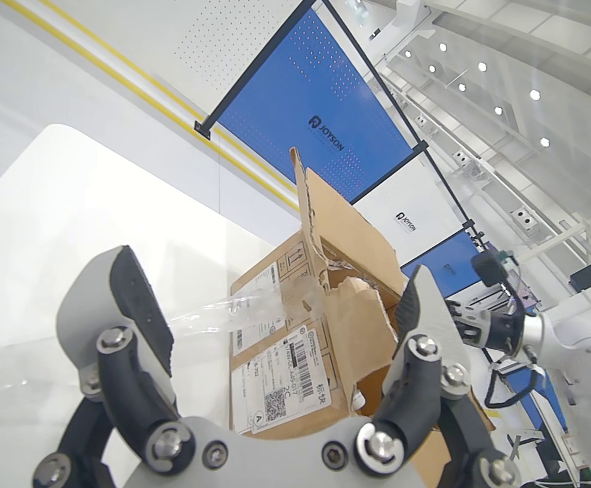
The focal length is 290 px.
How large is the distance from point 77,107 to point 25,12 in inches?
25.87

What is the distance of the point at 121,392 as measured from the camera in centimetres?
6.3

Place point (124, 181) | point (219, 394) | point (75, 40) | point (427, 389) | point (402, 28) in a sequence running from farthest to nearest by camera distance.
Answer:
point (402, 28) → point (75, 40) → point (124, 181) → point (219, 394) → point (427, 389)

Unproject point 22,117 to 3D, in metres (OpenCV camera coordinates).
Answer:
(-1.060, -0.497, 1.001)

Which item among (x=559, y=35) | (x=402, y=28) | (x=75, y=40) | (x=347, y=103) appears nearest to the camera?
(x=75, y=40)

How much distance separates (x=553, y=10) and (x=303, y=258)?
759.3 centimetres

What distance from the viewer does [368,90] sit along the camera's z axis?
210.5 cm

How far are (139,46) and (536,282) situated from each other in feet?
22.765

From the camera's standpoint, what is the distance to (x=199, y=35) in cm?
167.5

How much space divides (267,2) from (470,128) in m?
6.728

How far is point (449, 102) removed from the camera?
6984 millimetres

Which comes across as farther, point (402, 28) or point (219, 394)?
point (402, 28)

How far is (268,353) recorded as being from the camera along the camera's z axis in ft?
1.051

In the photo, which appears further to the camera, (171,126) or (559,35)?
(559,35)

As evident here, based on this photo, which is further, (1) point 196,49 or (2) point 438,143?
(2) point 438,143

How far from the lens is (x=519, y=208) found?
5.933 m

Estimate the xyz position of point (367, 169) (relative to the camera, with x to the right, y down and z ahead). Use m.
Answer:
(0.635, -0.659, 2.599)

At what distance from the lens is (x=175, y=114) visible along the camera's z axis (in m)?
1.877

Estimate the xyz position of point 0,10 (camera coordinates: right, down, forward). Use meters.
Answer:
(-1.413, -1.130, 1.169)

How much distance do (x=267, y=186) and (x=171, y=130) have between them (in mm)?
857

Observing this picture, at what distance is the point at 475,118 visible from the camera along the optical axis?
22.322ft

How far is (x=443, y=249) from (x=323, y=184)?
352.3cm

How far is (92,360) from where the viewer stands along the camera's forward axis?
0.242 ft
